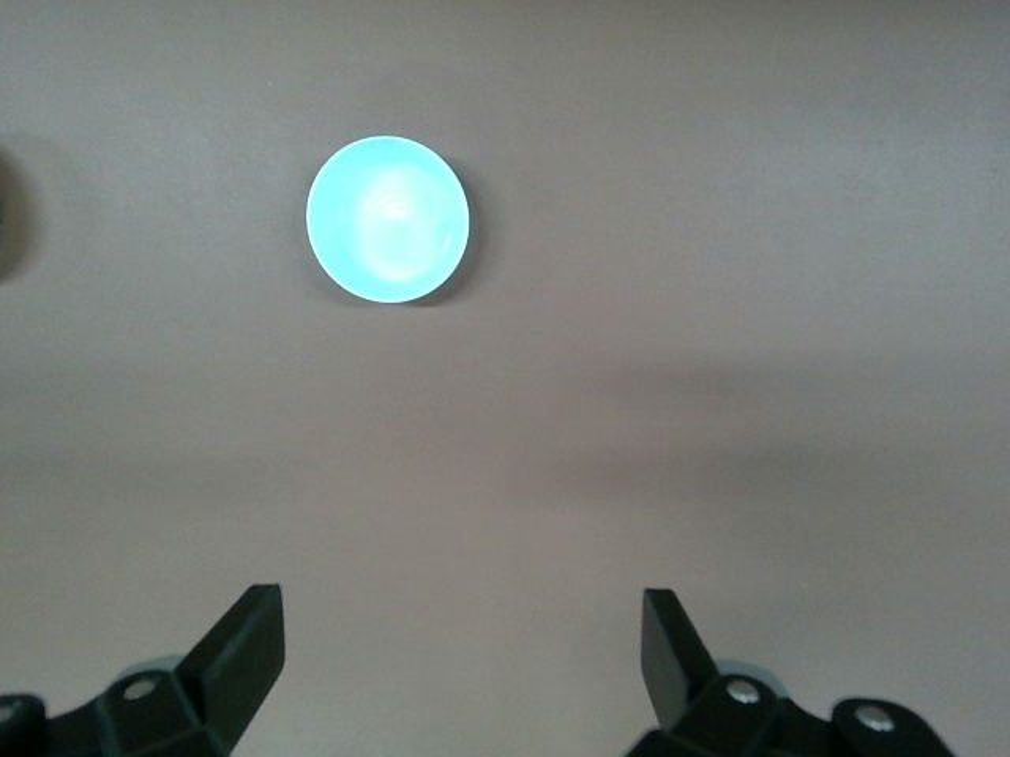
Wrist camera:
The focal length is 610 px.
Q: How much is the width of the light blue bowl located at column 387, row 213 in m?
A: About 0.120 m
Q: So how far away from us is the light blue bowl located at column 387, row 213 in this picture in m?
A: About 0.484 m
